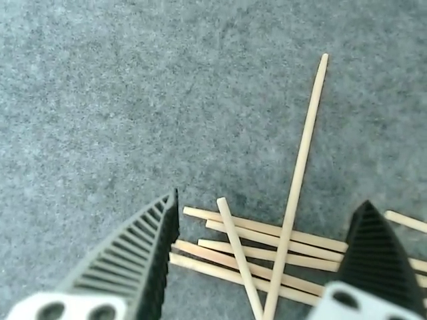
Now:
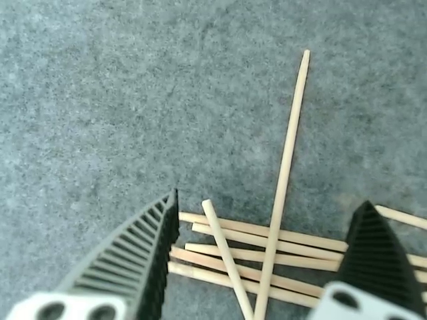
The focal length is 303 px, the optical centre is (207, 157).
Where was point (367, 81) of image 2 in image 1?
[384, 87]
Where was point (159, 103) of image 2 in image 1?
[177, 100]
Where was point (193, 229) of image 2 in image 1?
[207, 225]
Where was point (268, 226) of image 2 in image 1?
[280, 226]
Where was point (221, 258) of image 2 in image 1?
[233, 255]
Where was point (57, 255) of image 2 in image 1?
[72, 244]
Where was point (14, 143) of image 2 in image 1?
[34, 134]
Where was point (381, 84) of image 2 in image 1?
[398, 90]
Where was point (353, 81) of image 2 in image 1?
[370, 86]
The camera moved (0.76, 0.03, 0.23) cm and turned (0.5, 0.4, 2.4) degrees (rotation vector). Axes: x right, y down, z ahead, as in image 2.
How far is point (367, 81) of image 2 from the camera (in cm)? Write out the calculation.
Same point in image 1: (384, 87)
Lens distortion: small
Without the rotation = (384, 87) rotated by (-0.5, -0.4, -2.4) degrees = (378, 83)
Parallax in x = 378 − 367 = 11 px
Pixels from centre = 378 − 207 = 171 px
Depth = (focal length × move right − pixels from centre × move ahead) ÷ parallax = (303 × 0.76 − 171 × 0.23) ÷ 11 = (230.28 − 39.33) ÷ 11 = 190.95 ÷ 11 = 17.4 cm
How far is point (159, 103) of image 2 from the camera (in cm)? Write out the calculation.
Same point in image 1: (177, 100)
Lens distortion: small
Without the rotation = (177, 100) rotated by (-0.5, -0.4, -2.4) degrees = (173, 104)
Parallax in x = 173 − 159 = 14 px
Pixels from centre = 173 − 207 = -34 px
Depth = (focal length × move right − pixels from centre × move ahead) ÷ parallax = (303 × 0.76 − (-34) × 0.23) ÷ 14 = (230.28 − (-7.82)) ÷ 14 = 238.1 ÷ 14 = 17.0 cm
